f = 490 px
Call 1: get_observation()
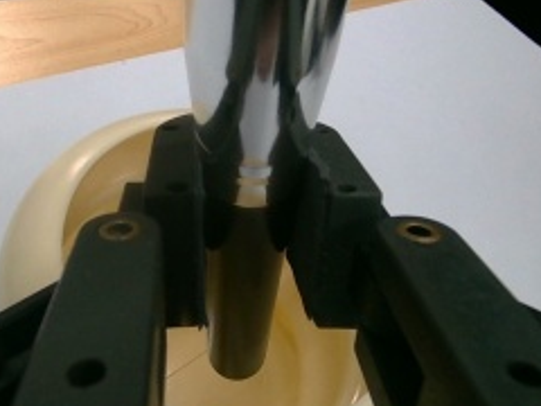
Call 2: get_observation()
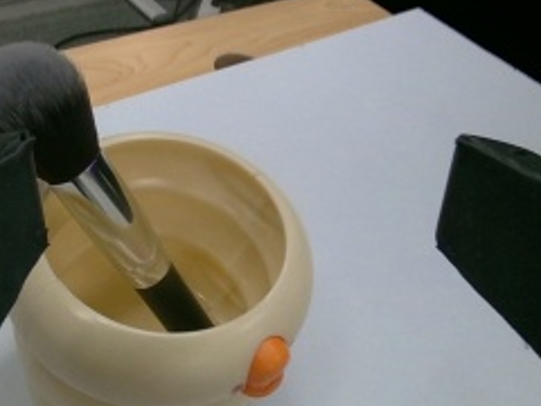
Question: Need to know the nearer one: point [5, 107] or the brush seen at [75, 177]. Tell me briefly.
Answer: Should be point [5, 107].

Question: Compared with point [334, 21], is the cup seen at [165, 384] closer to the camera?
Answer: yep

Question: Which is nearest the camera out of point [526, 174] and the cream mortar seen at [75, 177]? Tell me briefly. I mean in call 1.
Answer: It looks like the cream mortar seen at [75, 177] is nearer.

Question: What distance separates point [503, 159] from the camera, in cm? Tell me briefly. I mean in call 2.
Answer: About 8.9 centimetres from the camera.

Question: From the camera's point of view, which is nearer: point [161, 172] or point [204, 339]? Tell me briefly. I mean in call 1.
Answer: Point [161, 172] is the nearer one.

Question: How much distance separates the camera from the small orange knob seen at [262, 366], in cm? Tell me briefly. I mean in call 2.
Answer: The small orange knob seen at [262, 366] sits about 13.9 centimetres away.

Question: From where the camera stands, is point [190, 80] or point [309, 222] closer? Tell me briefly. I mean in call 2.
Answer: I'd say point [309, 222].

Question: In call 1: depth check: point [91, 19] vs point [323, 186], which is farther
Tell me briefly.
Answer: Point [91, 19] lies farther out.

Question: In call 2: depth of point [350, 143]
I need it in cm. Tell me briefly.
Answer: Its depth is about 37.4 centimetres.

